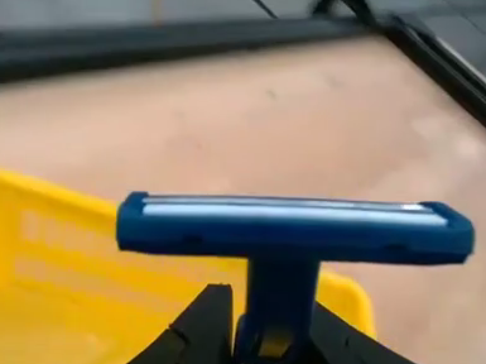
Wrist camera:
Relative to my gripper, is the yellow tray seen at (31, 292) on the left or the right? left
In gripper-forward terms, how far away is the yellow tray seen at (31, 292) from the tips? 0.049 m
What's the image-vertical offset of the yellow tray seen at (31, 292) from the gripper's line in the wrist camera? down 0.029 m
